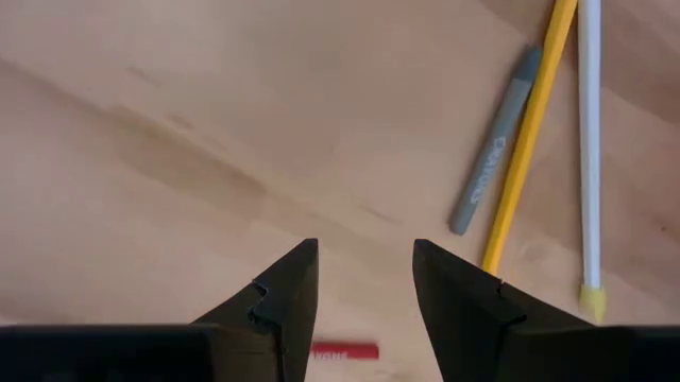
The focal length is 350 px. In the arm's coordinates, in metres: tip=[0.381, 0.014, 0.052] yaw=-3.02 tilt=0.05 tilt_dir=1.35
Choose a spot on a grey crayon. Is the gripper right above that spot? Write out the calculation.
Grey crayon: at (508, 115)
Going straight down, the gripper lands at: (362, 184)
Error right in the picture ≈ 0.061 m
Error up in the picture ≈ 0.033 m
Picture right, in the arm's axes = (cos(yaw), sin(yaw)) = (cos(-3.02), sin(-3.02)) = (-0.993, -0.121)
Picture up, in the arm's axes = (-sin(yaw), cos(yaw)) = (0.121, -0.993)
Move = error right × picture right + error up × picture up = 0.061 × (-0.993, -0.121) + 0.033 × (0.121, -0.993) = (-0.057, -0.040) m
Goal = tip + move = (0.381, 0.014) + (-0.057, -0.040) = (0.324, -0.026) m
Distance to move = √((-0.057)² + (-0.040)²) = 0.070 m
Lined up (within 0.02 m)? 0.070 ≥ 0.02, so no
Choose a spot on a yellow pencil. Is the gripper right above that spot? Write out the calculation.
Yellow pencil: at (558, 21)
Going straight down, the gripper lands at: (362, 184)
Error right in the picture ≈ 0.074 m
Error up in the picture ≈ 0.070 m
Picture right, in the arm's axes = (cos(yaw), sin(yaw)) = (cos(-3.02), sin(-3.02)) = (-0.993, -0.121)
Picture up, in the arm's axes = (-sin(yaw), cos(yaw)) = (0.121, -0.993)
Move = error right × picture right + error up × picture up = 0.074 × (-0.993, -0.121) + 0.070 × (0.121, -0.993) = (-0.065, -0.078) m
Goal = tip + move = (0.381, 0.014) + (-0.065, -0.078) = (0.316, -0.064) m
Distance to move = √((-0.065)² + (-0.078)²) = 0.102 m
Lined up (within 0.02 m)? 0.102 ≥ 0.02, so no
